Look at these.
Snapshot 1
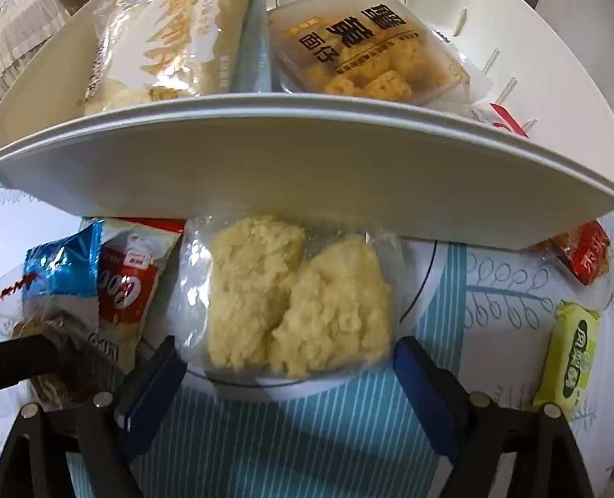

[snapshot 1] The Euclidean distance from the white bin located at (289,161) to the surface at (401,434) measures 13 cm.
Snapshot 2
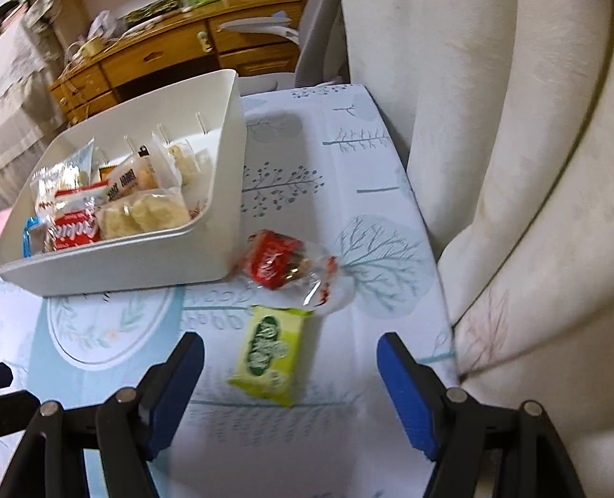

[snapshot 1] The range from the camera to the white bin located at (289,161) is 8 cm.
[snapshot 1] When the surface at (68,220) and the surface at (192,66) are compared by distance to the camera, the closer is the surface at (192,66).
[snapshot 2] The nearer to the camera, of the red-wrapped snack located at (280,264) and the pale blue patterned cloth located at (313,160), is the red-wrapped snack.
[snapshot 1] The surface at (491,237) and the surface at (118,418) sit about 16 cm from each other.
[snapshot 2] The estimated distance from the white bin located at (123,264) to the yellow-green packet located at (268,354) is 14 cm.
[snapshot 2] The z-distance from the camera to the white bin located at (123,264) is 20 cm.
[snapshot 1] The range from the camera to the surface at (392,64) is 11 cm.
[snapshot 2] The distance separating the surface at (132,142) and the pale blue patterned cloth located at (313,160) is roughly 27 cm.
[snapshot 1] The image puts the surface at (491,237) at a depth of 12 cm.
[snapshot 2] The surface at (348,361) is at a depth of 20 cm.
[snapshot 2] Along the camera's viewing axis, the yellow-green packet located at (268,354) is 19 cm out.
